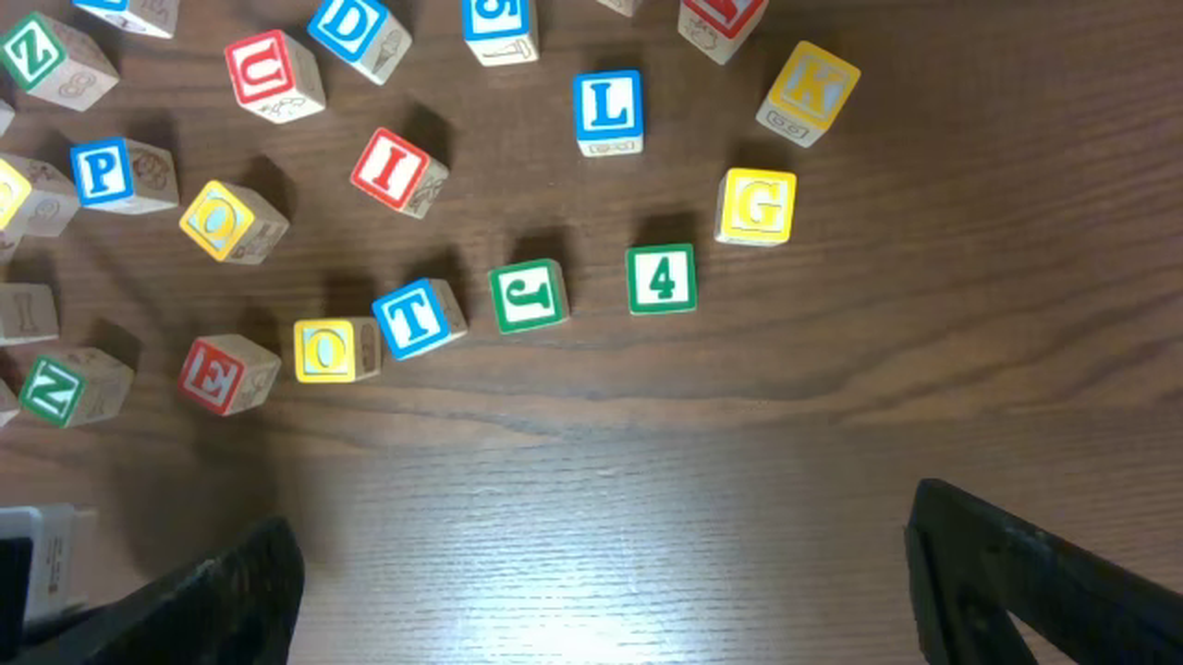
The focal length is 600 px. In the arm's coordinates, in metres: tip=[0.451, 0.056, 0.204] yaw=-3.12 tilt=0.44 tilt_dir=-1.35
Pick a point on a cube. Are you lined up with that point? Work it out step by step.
Cube: at (420, 316)
Where the gripper would land: (625, 398)
Error right in the image ≈ -0.095 m
Error up in the image ≈ 0.041 m
Image right, in the arm's axes = (cos(yaw), sin(yaw)) = (cos(-3.12), sin(-3.12)) = (-1.000, -0.022)
Image up, in the arm's axes = (-sin(yaw), cos(yaw)) = (0.022, -1.000)
Move = error right × image right + error up × image up = -0.095 × (-1.000, -0.022) + 0.041 × (0.022, -1.000) = (0.096, -0.039) m
Target = tip + move = (0.451, 0.056) + (0.096, -0.039) = (0.547, 0.017) m
Distance to move = √(0.096² + (-0.039)²) = 0.104 m
Lined up (within 0.02 m)? 0.104 ≥ 0.02, so no
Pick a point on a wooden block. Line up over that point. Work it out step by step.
Wooden block: at (268, 61)
Where the gripper would land: (625, 398)
Error right in the image ≈ -0.169 m
Error up in the image ≈ 0.162 m
Image right, in the arm's axes = (cos(yaw), sin(yaw)) = (cos(-3.12), sin(-3.12)) = (-1.000, -0.022)
Image up, in the arm's axes = (-sin(yaw), cos(yaw)) = (0.022, -1.000)
Move = error right × image right + error up × image up = -0.169 × (-1.000, -0.022) + 0.162 × (0.022, -1.000) = (0.173, -0.158) m
Target = tip + move = (0.451, 0.056) + (0.173, -0.158) = (0.624, -0.102) m
Distance to move = √(0.173² + (-0.158)²) = 0.234 m
Lined up already (within 0.02 m)? 0.234 ≥ 0.02, so no
